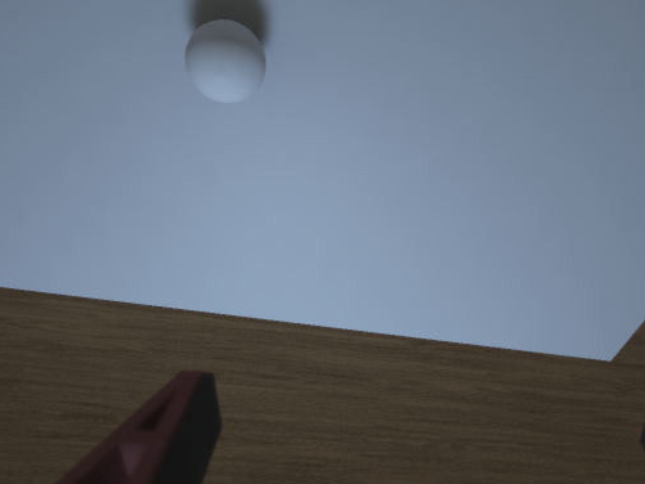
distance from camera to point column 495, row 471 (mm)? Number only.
2491
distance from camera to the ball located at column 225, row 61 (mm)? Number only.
271
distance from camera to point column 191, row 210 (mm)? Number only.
376
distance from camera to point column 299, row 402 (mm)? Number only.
2092
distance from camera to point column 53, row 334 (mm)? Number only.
1814
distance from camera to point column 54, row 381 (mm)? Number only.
1967
